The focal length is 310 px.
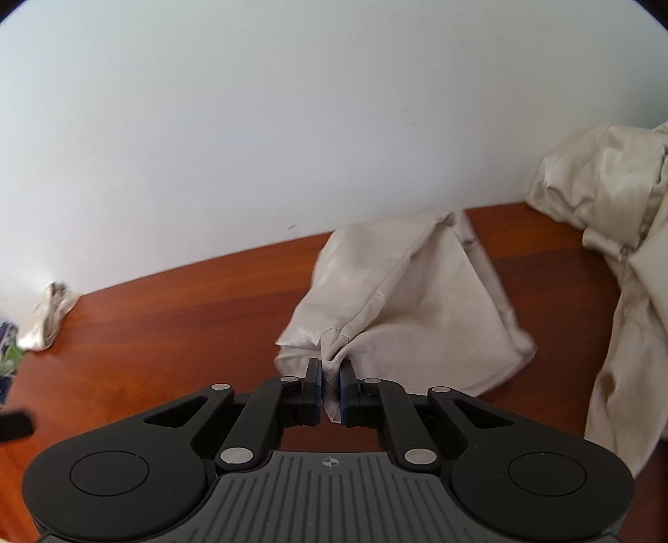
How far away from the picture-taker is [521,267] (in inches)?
12.29

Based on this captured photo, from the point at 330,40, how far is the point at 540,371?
0.397m

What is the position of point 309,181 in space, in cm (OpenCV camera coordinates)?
(-2.7, -14.5, 40.2)

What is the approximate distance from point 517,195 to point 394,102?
220 millimetres

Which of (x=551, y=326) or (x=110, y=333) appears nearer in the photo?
(x=551, y=326)

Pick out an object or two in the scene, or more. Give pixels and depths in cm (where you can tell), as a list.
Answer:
- cream garment (401,300)
- wooden table (167,334): 43.3 cm

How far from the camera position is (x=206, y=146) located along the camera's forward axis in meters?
0.366

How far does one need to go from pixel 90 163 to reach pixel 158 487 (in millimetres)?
562

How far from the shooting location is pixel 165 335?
0.432 m

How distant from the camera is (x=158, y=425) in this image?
0.067m

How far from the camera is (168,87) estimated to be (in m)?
0.298

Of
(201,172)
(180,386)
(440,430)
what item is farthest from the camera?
(201,172)

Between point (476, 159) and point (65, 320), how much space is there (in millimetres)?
999

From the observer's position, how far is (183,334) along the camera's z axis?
419 millimetres

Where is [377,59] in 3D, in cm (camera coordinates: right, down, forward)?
(5.1, -25.0, 27.0)

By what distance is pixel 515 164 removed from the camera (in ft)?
1.110

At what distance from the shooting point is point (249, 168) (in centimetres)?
39.3

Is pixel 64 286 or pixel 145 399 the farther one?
pixel 64 286
